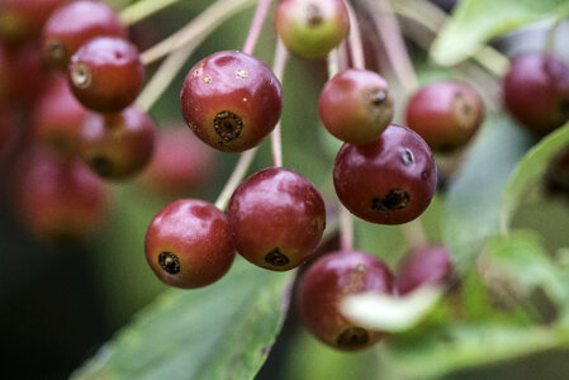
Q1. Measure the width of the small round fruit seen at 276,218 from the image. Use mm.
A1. 10 millimetres

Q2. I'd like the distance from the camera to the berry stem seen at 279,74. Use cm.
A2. 14.0 centimetres

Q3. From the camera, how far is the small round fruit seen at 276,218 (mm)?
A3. 128 millimetres

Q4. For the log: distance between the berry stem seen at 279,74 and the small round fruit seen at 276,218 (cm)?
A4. 1.9 centimetres

